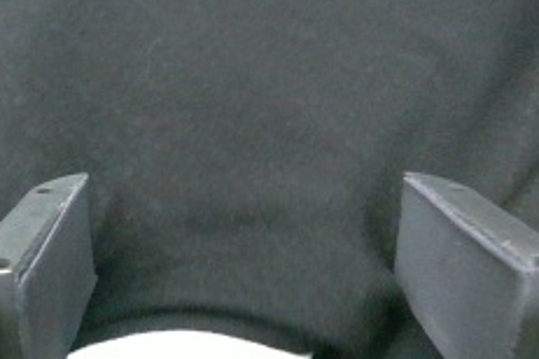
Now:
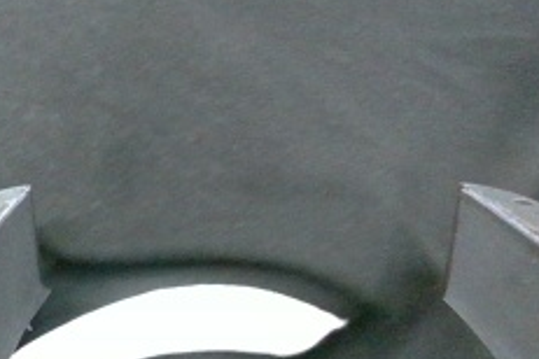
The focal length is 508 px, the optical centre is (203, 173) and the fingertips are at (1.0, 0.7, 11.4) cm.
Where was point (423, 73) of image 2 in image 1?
[399, 38]
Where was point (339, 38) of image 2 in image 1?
[301, 9]
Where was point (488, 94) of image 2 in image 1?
[472, 53]
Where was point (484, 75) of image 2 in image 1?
[466, 32]
